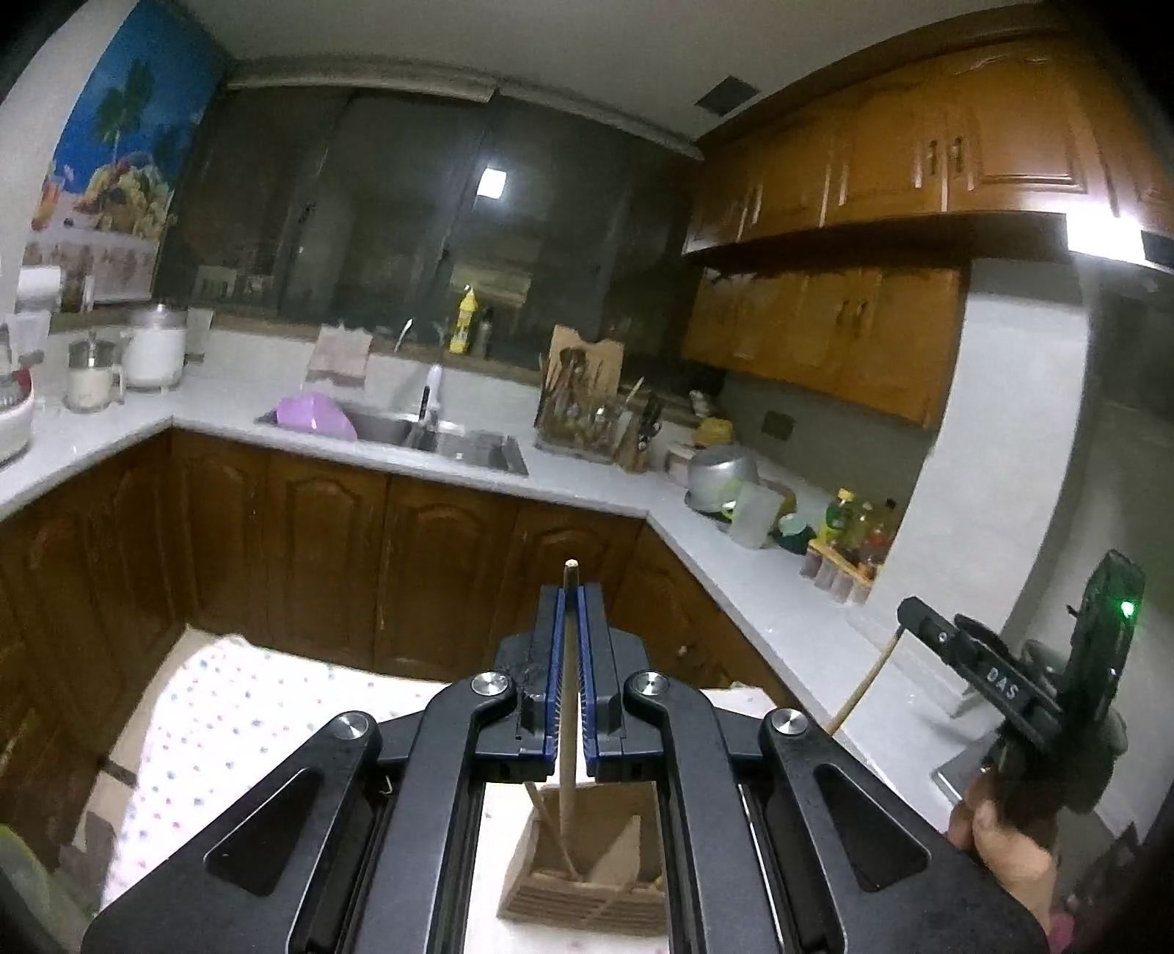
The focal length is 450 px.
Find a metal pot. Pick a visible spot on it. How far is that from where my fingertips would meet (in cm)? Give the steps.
Where the fingertips would meet: pixel (564, 600), depth ≈ 13.1 cm
Metal pot: pixel (716, 470), depth ≈ 129.4 cm
Ahead = object depth - fingertip depth = 129.4 - 13.1 = 116.3 cm
Right of the fingertips ≈ 44.7 cm
Down from the fingertips ≈ -6.9 cm
Straight-line distance = √(ahead² + right² + down²) = √(116.3² + 44.7² + (-6.9)²) = 124.8 cm
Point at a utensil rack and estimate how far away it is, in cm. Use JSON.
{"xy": [588, 412], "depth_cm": 154.4}
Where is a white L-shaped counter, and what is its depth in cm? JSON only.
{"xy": [734, 580], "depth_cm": 93.3}
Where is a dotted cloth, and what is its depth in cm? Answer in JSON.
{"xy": [243, 705], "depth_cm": 35.1}
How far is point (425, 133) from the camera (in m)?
1.396
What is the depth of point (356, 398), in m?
1.529
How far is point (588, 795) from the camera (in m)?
0.258
